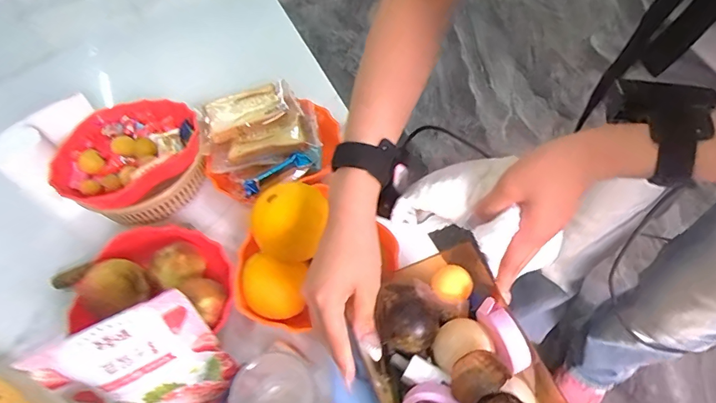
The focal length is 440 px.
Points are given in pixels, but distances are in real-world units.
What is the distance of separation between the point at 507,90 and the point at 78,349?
1.38 meters

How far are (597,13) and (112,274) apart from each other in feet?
5.87

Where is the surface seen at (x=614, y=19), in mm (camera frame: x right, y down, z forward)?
(930, -662, 1582)

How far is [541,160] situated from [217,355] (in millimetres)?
401

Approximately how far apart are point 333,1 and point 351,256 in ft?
5.38

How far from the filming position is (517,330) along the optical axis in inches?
14.73

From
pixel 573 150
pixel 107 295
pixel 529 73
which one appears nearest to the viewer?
pixel 573 150

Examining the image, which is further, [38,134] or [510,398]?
[38,134]

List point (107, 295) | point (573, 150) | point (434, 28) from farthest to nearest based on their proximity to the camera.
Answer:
point (107, 295) > point (434, 28) > point (573, 150)

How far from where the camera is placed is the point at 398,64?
38.0 centimetres

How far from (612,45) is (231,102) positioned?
1437 mm

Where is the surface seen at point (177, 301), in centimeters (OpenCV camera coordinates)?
(-18.5, 10.2, 44.6)

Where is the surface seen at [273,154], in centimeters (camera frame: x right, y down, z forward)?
(-12.5, -7.1, 64.8)

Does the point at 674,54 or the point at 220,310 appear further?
the point at 220,310

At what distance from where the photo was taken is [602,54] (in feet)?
5.01

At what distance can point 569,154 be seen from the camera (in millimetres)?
325

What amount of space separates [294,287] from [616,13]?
1.67 m

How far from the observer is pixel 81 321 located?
549 millimetres

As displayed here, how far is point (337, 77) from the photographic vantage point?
4.813 feet

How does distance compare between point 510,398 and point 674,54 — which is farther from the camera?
point 674,54

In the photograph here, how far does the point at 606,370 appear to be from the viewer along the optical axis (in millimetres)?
828

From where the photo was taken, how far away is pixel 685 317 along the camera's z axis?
508mm

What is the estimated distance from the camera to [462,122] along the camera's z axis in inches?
56.14
